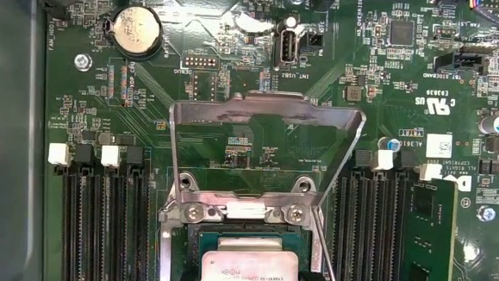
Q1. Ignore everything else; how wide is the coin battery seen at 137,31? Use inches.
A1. 0.9 in

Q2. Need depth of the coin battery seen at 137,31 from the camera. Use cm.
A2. 14.9 cm

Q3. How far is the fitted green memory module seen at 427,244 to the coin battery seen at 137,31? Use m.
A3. 0.157 m

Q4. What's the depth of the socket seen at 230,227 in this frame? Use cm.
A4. 15.6 cm

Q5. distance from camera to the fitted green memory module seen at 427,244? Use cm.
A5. 14.7 cm

